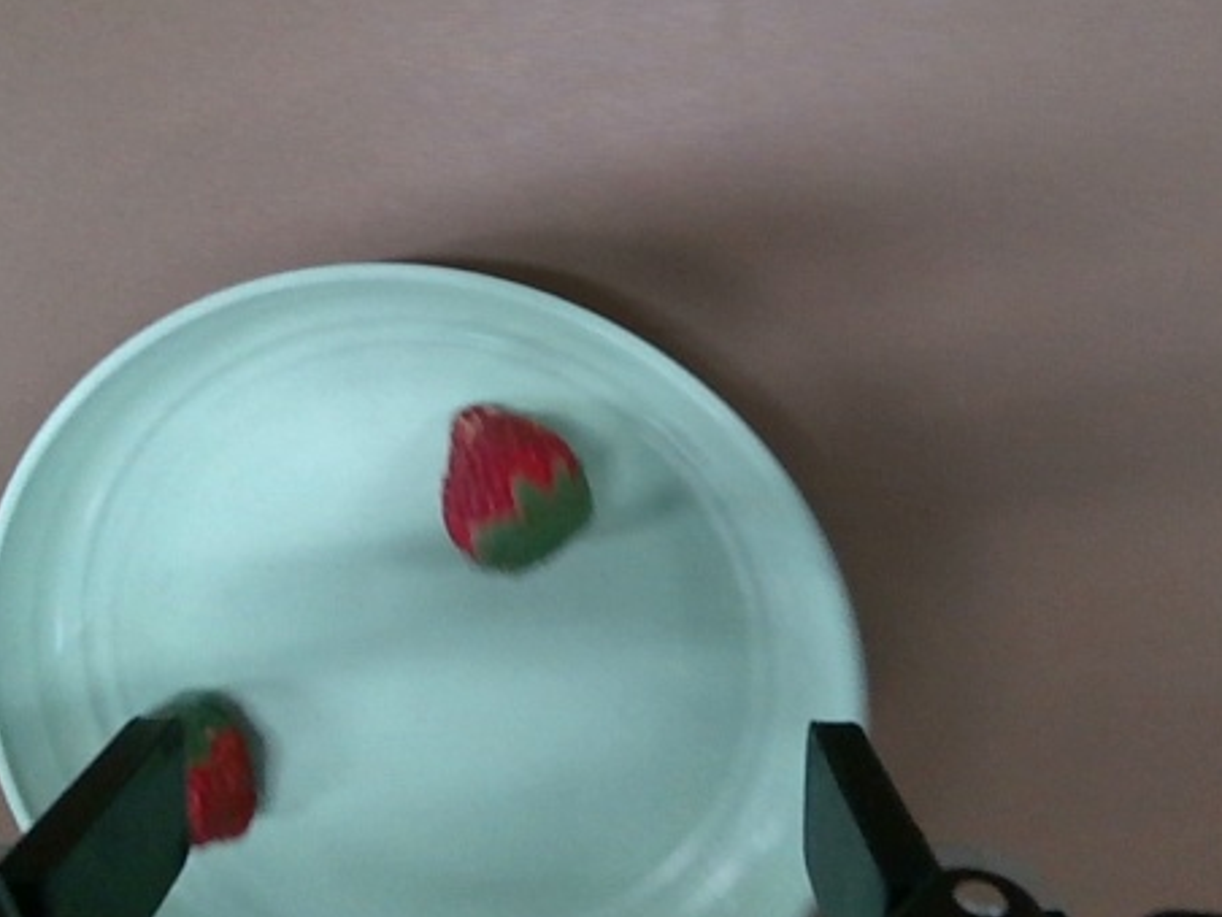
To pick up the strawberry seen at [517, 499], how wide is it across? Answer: about 3.1cm
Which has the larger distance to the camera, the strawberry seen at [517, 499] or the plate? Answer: the plate
